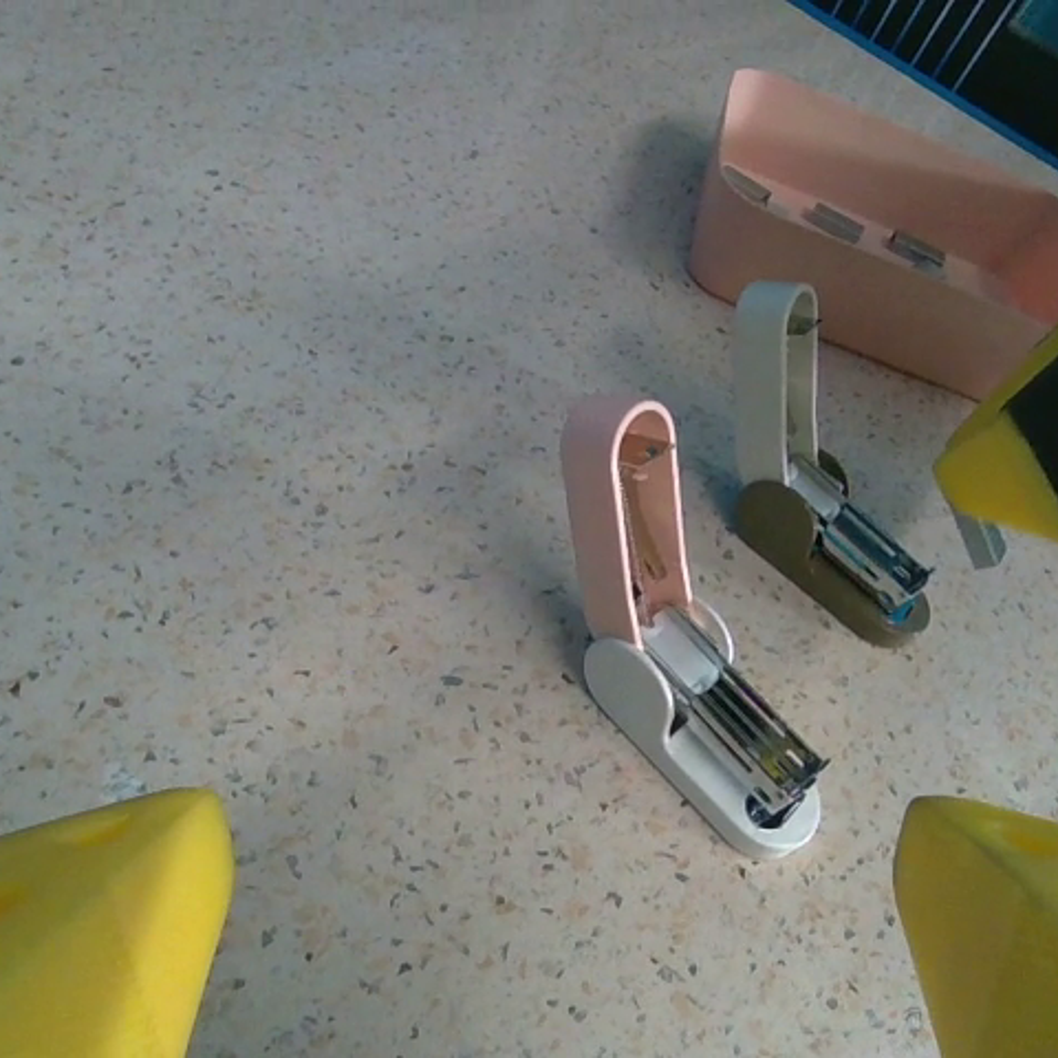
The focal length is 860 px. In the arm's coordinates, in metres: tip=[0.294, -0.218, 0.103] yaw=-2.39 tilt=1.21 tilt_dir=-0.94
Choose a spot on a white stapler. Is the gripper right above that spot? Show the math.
White stapler: at (691, 693)
Where the gripper would land: (415, 1018)
Gap right in the image ≈ 0.052 m
Gap up in the image ≈ 0.066 m
Image right, in the arm's axes = (cos(yaw), sin(yaw)) = (cos(-2.39), sin(-2.39)) = (-0.731, -0.683)
Image up, in the arm's axes = (-sin(yaw), cos(yaw)) = (0.683, -0.731)
Move = gap right × image right + gap up × image up = 0.052 × (-0.731, -0.683) + 0.066 × (0.683, -0.731) = (0.007, -0.084) m
New position = tip + move = (0.294, -0.218) + (0.007, -0.084) = (0.301, -0.302) m
Length of the move = √(0.007² + (-0.084)²) = 0.084 m
Lined up (within 0.02 m)? 0.084 ≥ 0.02, so no
